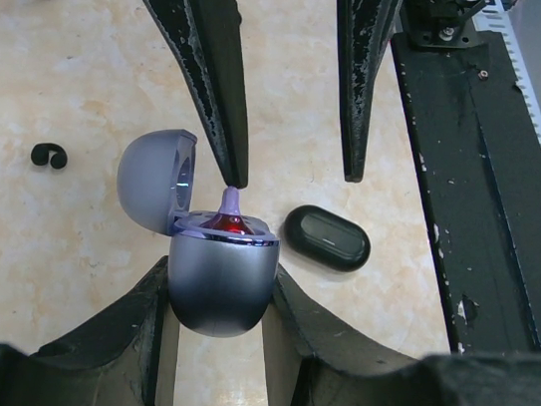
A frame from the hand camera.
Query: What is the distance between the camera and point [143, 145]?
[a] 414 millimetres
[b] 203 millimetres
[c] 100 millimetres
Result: [c] 100 millimetres
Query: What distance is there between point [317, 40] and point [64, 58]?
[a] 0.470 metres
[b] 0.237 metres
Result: [b] 0.237 metres
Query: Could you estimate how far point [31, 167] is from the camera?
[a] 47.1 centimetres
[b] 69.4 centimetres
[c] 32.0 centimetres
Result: [c] 32.0 centimetres
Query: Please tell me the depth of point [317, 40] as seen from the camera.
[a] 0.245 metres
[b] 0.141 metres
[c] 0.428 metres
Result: [c] 0.428 metres
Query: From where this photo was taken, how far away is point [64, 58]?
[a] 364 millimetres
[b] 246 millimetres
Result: [a] 364 millimetres
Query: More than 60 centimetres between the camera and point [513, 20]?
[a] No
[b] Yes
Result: [a] No
